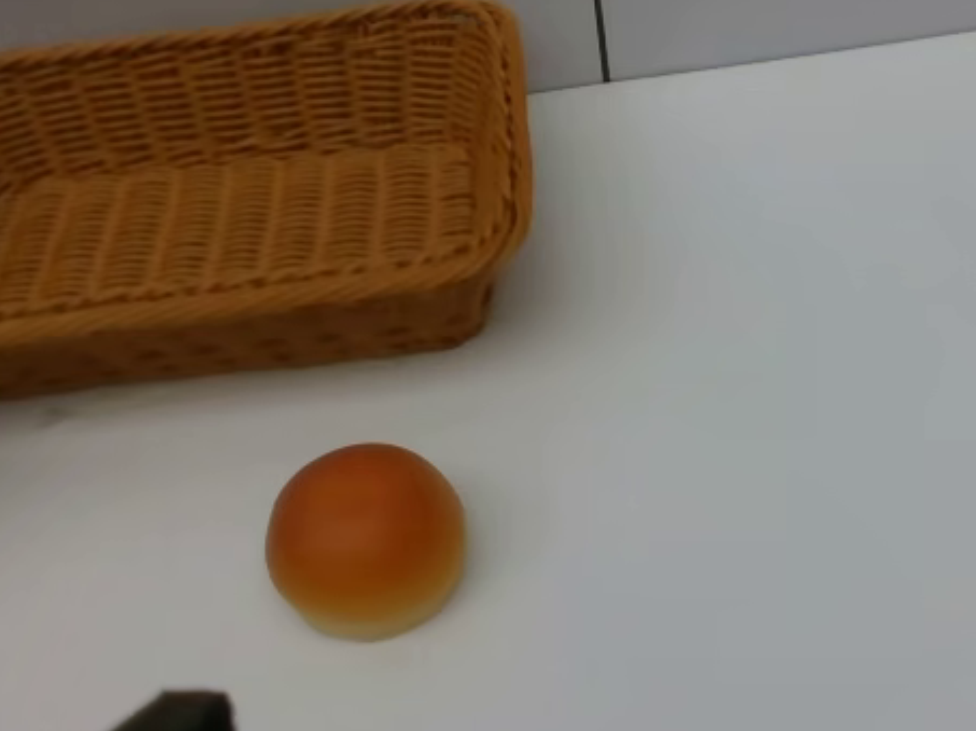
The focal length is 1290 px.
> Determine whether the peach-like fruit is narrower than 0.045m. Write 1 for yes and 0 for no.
0
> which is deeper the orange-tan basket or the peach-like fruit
the orange-tan basket
